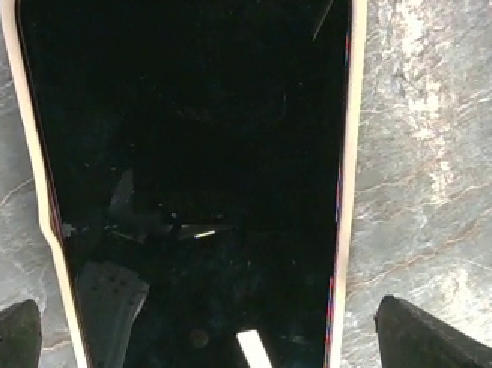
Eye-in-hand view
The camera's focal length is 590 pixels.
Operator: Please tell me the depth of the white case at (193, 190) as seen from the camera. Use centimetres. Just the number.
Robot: 15
